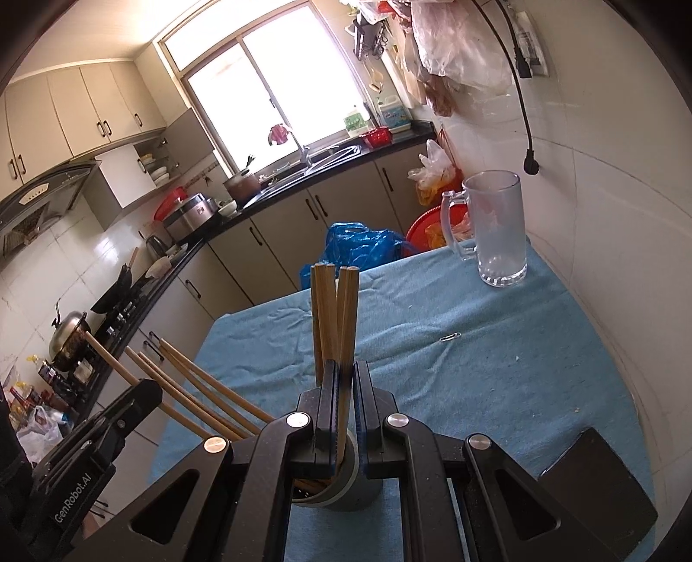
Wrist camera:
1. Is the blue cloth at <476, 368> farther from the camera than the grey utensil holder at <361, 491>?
Yep
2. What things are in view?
Glass mug, chopsticks, holder, tablecloth, plastic bags, cabinets, sink, window, pots, gripper.
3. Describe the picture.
A black gripper holds wooden sticks over a grey holder on a cloth-covered table in a kitchen, with a glass mug nearby and cabinets, a sink and a window behind.
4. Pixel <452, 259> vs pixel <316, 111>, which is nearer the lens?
Pixel <452, 259> is closest.
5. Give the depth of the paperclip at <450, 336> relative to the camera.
317 mm or so.
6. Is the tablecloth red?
No, it's blue.
